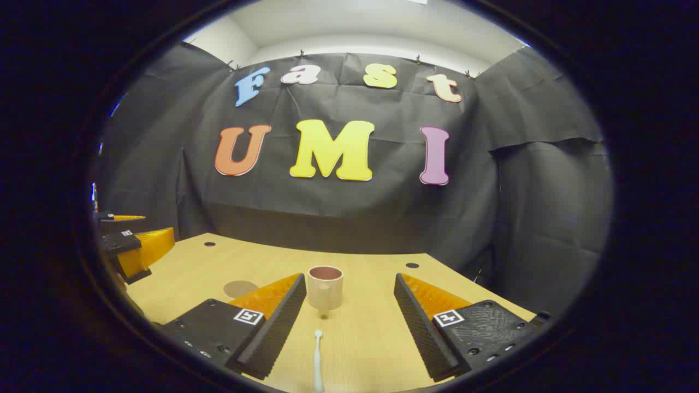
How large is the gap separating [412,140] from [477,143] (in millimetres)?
380

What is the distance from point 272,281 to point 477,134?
1.130 m

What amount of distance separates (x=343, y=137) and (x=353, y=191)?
0.274m

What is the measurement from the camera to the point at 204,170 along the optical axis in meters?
0.652

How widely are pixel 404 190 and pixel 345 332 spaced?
61.9 centimetres

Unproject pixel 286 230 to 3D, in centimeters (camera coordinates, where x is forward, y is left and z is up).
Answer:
(70.0, 27.5, -13.9)

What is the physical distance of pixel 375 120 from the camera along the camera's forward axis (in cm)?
71.9

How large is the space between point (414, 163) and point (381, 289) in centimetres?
57.1

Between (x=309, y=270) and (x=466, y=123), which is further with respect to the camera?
(x=466, y=123)

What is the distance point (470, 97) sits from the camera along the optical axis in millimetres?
668

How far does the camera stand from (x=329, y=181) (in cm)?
70.9

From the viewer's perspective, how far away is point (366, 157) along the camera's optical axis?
0.715 metres

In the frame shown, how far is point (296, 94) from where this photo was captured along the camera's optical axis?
27.90 inches

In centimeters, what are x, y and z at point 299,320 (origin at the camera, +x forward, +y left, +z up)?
(26.5, 10.6, -27.8)

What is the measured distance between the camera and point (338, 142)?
71.3 centimetres

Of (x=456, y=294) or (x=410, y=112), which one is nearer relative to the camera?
(x=456, y=294)

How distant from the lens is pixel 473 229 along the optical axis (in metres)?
0.696

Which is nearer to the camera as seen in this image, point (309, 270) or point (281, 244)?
point (309, 270)

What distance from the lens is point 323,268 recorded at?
357mm

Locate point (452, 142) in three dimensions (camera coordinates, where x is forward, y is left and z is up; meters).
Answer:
(0.686, -0.481, 0.319)

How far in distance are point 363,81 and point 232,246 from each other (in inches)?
43.47
